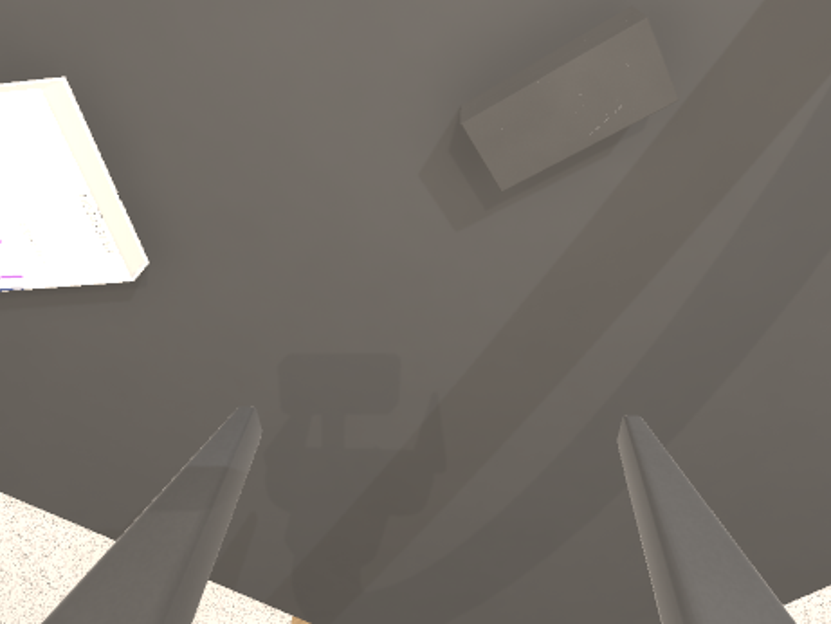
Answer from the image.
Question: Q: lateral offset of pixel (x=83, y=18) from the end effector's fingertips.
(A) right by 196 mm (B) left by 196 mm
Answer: B

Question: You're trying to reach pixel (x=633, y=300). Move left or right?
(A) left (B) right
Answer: B

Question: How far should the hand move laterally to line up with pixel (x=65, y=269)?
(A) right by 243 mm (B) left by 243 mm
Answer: B

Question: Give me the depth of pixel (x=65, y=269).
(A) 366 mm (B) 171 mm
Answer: A

